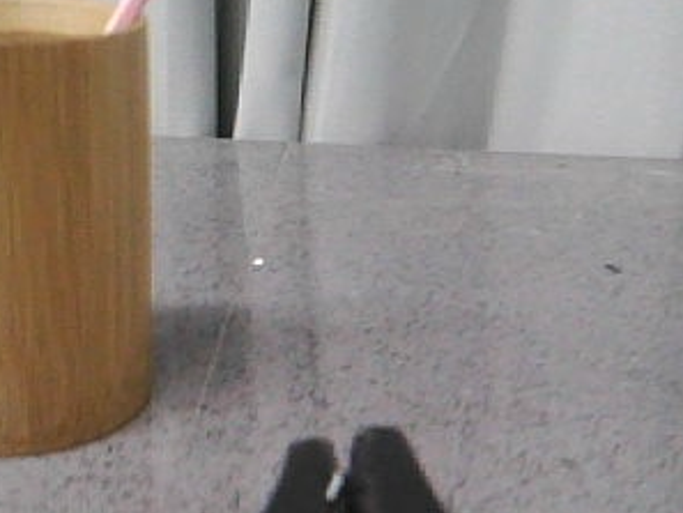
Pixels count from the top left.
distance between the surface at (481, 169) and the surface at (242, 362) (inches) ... 11.0
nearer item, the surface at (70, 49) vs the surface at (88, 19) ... surface at (70, 49)
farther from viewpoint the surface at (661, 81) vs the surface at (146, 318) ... surface at (661, 81)
